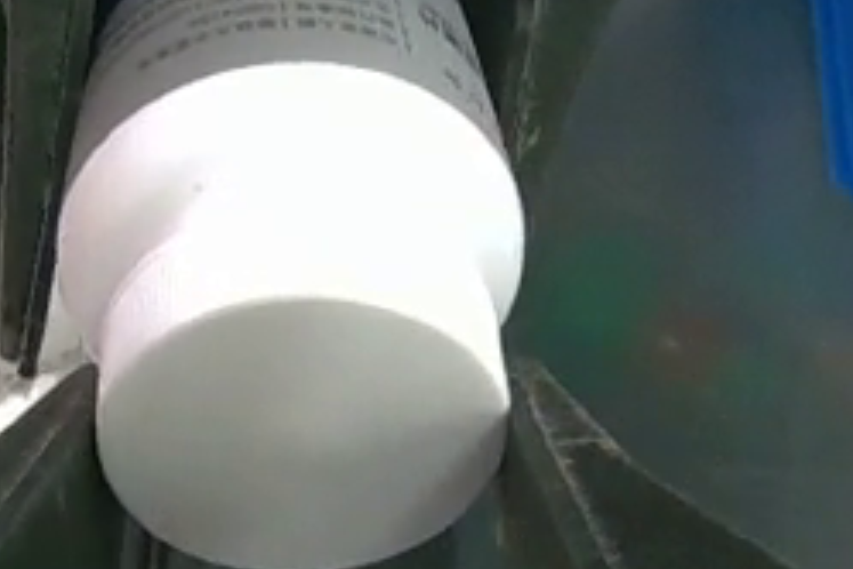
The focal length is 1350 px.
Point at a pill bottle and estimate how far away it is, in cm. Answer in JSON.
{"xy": [292, 224], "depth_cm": 11.7}
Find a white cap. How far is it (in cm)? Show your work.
Location: (299, 365)
Edge pixels: (101, 385), (505, 385)
Size in pixels = 505 - 101 = 404 px
True size ≈ 3.6 cm
Distance = focal length * true size / size in pixels = 1350 * 3.6 / 404 = 12.0 cm
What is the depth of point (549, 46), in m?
0.166
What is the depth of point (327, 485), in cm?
12.7
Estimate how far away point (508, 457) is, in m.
0.129
